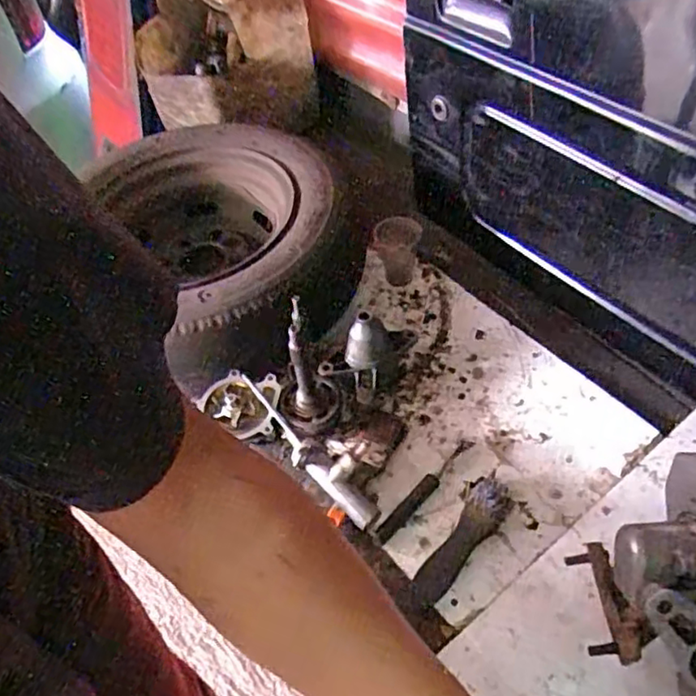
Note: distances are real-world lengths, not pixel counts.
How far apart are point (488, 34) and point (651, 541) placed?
1.880 ft

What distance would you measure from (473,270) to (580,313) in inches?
7.03

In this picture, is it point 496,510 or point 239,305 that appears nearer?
point 496,510

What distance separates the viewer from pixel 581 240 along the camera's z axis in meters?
0.803

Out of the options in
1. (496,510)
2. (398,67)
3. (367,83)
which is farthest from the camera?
(367,83)

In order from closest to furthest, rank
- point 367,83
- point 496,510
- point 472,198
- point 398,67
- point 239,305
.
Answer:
point 496,510 → point 239,305 → point 472,198 → point 398,67 → point 367,83

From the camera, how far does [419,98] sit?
87.6 centimetres

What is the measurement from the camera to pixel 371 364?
2.627 ft

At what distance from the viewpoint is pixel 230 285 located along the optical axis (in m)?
0.814

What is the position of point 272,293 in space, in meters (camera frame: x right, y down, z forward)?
(-0.098, -0.070, 0.808)

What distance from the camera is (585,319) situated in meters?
0.874

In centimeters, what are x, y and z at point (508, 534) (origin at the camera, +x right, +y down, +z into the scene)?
(18.2, 21.1, 71.4)

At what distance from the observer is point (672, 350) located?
780 mm

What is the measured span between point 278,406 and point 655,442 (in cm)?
46.4

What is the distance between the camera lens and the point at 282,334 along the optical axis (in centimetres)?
78.7

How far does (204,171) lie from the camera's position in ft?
3.466

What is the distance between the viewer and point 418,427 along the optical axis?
80.5cm

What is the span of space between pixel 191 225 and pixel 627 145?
0.720 m

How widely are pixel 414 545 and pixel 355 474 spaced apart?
103 millimetres

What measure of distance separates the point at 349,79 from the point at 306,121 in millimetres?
147

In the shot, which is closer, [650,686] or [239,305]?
[650,686]

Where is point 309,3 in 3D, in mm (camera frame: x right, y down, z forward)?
(-68, -609, 1111)

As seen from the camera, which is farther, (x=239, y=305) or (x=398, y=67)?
(x=398, y=67)
